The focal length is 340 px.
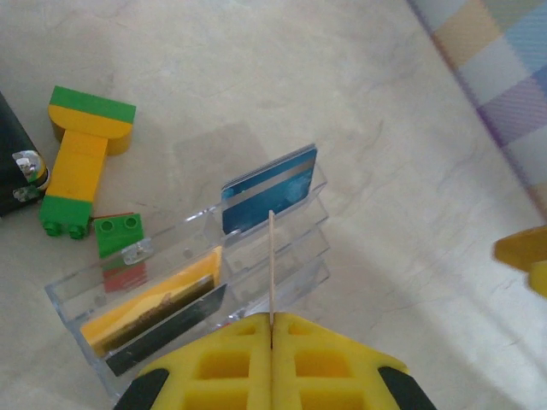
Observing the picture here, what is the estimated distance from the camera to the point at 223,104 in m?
0.374

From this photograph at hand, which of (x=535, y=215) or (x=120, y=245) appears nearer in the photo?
(x=120, y=245)

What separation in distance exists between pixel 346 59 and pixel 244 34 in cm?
16.2

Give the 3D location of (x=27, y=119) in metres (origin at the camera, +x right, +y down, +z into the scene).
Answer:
(-0.207, -0.075, 0.285)

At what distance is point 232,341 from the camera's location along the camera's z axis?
0.240 ft

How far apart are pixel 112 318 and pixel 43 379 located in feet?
0.344

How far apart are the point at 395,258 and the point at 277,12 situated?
1.207 feet

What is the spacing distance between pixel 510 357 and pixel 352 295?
245 mm

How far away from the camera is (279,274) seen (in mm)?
328

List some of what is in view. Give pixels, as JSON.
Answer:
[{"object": "thin tan card", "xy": [271, 257]}]

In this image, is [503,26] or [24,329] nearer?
[24,329]

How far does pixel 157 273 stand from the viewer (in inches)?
8.21

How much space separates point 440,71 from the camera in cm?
59.2

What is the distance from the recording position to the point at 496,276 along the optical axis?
0.463 metres

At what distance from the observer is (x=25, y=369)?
22.9 cm

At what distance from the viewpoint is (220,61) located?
1.291ft

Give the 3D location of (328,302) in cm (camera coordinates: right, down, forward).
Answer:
(6.1, 9.9, 34.2)

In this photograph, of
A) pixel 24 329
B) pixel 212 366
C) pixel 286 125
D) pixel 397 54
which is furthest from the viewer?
pixel 397 54
